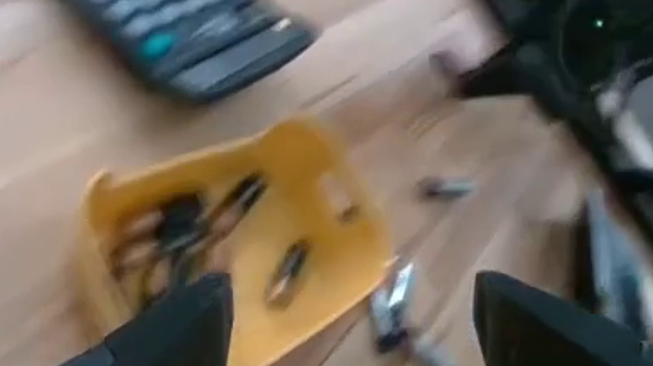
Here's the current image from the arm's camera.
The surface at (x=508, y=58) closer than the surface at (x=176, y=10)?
no

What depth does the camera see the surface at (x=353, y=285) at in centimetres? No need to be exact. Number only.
30

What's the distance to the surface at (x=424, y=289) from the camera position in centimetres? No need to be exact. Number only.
40

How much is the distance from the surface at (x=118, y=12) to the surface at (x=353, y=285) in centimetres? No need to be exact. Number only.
20

